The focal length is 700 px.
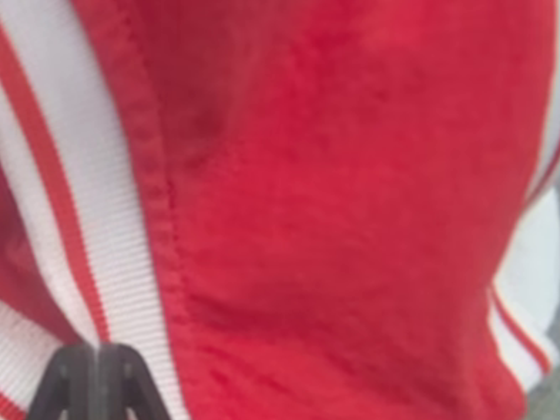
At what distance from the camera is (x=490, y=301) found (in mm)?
141

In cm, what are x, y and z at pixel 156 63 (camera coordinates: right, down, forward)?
(-1.7, -2.0, 9.6)

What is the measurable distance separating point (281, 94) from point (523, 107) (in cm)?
3.7

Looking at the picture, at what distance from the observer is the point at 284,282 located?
0.106m

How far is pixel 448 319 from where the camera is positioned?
0.115 meters

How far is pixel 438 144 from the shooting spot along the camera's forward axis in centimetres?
11.3

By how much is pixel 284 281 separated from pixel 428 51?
0.039 metres

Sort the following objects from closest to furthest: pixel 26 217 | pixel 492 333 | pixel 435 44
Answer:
1. pixel 26 217
2. pixel 435 44
3. pixel 492 333

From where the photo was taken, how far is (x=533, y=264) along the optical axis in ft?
0.516

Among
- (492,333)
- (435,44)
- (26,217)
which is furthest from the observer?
(492,333)

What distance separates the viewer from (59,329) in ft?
0.335

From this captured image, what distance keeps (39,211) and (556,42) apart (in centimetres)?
8.2

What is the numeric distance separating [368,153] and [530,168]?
0.028 meters

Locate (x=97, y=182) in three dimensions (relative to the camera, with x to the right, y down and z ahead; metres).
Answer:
(-0.025, -0.004, 0.096)

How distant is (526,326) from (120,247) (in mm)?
85

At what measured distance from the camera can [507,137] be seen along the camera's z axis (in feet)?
0.382

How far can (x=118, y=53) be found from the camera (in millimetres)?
94

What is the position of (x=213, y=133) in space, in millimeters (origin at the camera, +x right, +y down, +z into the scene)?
(-10, -11, 101)

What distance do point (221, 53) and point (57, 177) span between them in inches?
1.07

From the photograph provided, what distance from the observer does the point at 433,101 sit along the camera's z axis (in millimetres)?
113

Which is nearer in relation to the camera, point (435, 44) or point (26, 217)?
point (26, 217)

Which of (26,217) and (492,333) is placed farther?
(492,333)
